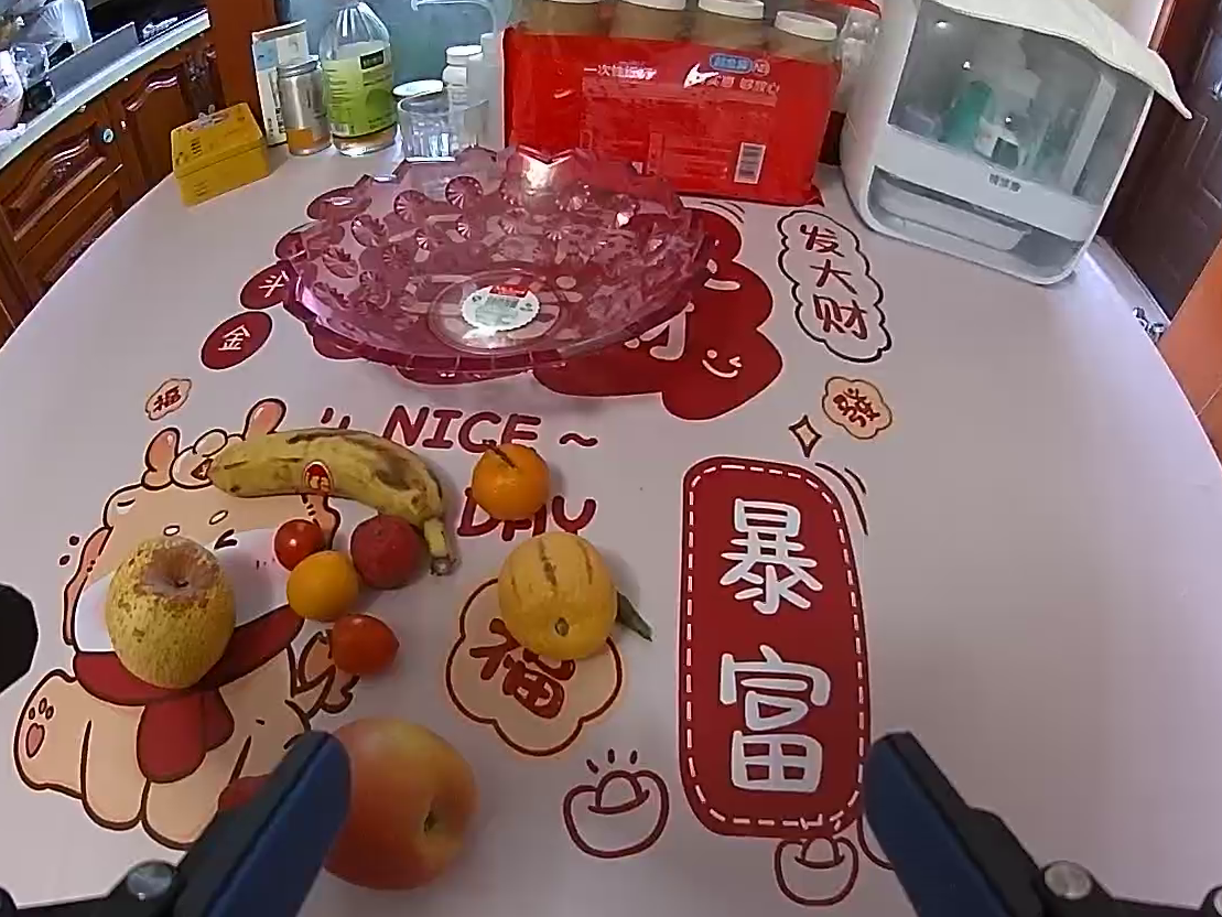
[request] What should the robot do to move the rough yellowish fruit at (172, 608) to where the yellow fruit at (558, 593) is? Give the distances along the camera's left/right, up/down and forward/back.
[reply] right 0.166 meters; up 0.008 meters; forward 0.022 meters
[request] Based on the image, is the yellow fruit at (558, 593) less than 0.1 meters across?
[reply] yes
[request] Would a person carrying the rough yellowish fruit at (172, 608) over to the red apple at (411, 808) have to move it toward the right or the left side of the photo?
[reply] right
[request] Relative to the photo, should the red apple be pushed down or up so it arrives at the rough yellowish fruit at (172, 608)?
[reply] up
